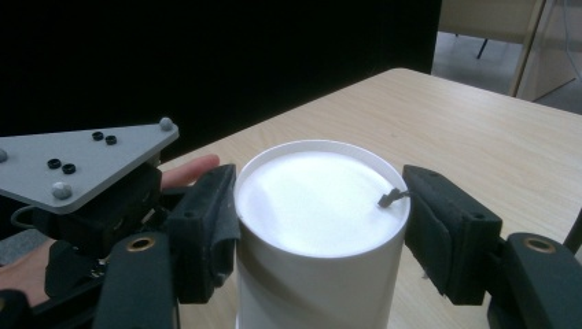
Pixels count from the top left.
Between point <125, 176> and point <249, 65>, which is further from where the shot was taken?
Answer:
Point <249, 65>.
Of point <441, 63> and point <88, 156>, which has the smaller depth?
Answer:
Point <88, 156>.
is point <498, 88> further away than 1000 millimetres from cam
(yes/no)
Answer:
Yes.
Camera distance of point <424, 80>? No need to be exact.
Answer:
561 millimetres.
point <273, 95> further than 600 millimetres from cam
(yes/no)
Answer:
Yes.
Find the distance between point <249, 65> and point <125, 176>. No need to be exact.
Answer:
769 millimetres.
